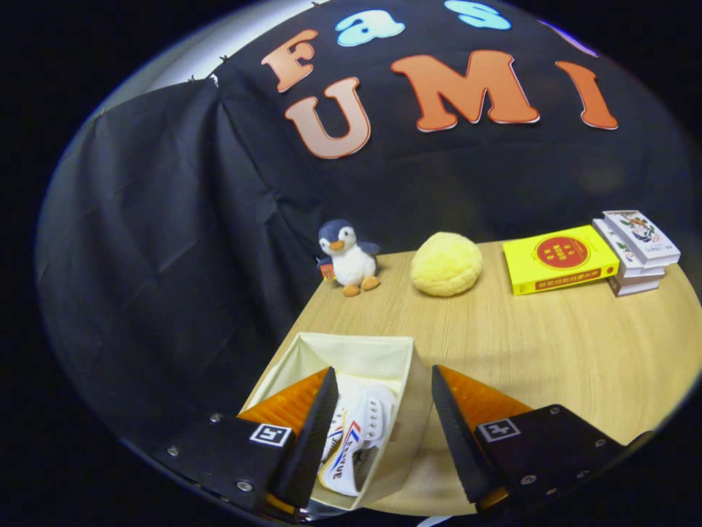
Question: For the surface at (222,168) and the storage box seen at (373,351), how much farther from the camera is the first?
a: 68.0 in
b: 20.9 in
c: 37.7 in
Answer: b

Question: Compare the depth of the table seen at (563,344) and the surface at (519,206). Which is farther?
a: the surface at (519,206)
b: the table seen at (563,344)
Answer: a

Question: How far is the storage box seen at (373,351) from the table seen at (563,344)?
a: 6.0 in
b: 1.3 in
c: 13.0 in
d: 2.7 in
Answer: c

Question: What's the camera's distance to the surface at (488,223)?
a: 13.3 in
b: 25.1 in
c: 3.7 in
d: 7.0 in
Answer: b

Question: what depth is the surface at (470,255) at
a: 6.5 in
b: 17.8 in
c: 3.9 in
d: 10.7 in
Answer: b

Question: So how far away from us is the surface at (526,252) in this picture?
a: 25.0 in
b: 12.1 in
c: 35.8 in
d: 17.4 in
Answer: d

